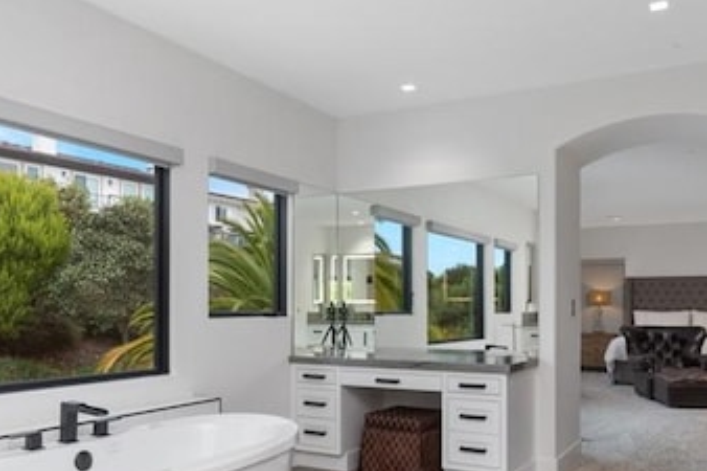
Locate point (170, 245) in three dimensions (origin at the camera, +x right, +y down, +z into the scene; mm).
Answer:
(-1007, 72, 3638)

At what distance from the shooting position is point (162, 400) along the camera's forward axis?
348cm

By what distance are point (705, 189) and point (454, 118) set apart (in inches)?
187

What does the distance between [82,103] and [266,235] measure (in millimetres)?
1620

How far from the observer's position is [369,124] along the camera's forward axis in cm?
503

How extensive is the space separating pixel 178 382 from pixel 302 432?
116 centimetres

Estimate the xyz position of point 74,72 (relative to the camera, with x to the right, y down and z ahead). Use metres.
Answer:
(-1.31, -0.75, 3.24)

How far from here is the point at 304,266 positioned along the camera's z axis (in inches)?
187

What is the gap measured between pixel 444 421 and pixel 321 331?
51.0 inches

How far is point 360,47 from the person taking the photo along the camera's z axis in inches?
148

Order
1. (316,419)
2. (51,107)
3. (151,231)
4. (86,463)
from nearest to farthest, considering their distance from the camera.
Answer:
1. (86,463)
2. (51,107)
3. (151,231)
4. (316,419)

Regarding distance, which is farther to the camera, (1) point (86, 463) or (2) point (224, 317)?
(2) point (224, 317)

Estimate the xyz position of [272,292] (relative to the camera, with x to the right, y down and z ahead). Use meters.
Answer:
(-0.56, 0.41, 4.56)

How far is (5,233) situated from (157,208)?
0.82 meters

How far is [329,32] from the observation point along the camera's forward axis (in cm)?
358

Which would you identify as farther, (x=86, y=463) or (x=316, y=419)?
(x=316, y=419)

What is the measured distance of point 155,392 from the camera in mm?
3502

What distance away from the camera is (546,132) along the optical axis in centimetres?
428

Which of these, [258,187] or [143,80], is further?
[258,187]

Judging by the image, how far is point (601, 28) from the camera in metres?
3.41

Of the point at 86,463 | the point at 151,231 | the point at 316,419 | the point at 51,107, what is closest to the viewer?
the point at 86,463

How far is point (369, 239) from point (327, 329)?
29.8 inches

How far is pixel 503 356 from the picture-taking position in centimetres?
418
